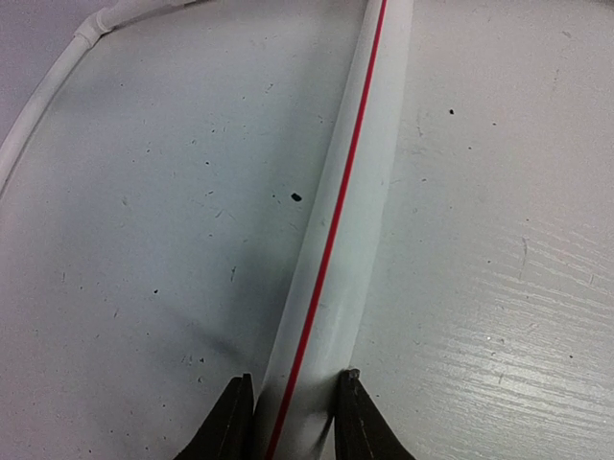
Of pixel column 131, row 180 and pixel column 144, row 377, the camera is farther from pixel column 131, row 180.
Depth-wise, of pixel column 581, row 184 and pixel column 411, row 65, the nearer is pixel column 581, row 184.
When pixel column 473, row 103 and pixel column 345, row 358 are compared by distance to the camera, the closer is pixel column 345, row 358.
Along the camera's viewing axis, pixel column 395, row 210 is 4.6 inches out.
From pixel column 144, row 377 to pixel column 581, row 184 it is 7.9 inches.
